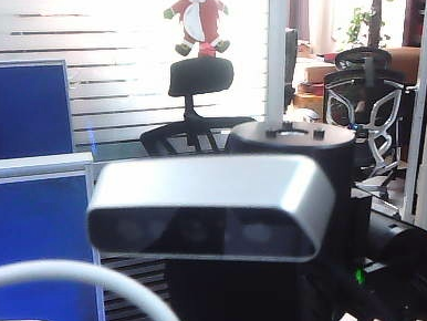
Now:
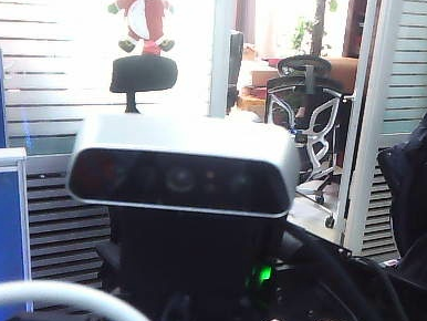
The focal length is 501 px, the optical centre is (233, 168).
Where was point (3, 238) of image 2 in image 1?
[73, 240]
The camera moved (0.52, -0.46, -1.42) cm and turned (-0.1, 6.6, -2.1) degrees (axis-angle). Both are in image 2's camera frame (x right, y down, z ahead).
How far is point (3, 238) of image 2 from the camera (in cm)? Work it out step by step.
Match in image 1: (73, 240)
Lens distortion: small
Without the rotation = (73, 240) rotated by (0.1, -6.6, 2.1) degrees = (4, 235)
Shift in y = 235 - 238 = -3 px, too small to triangulate
Estimated depth ≈ 65.6 cm
